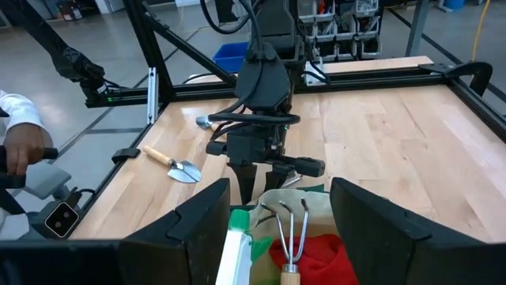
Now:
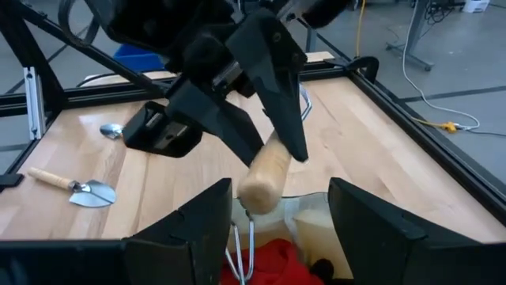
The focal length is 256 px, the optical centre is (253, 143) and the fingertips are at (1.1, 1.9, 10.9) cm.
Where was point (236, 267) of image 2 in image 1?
[287, 249]
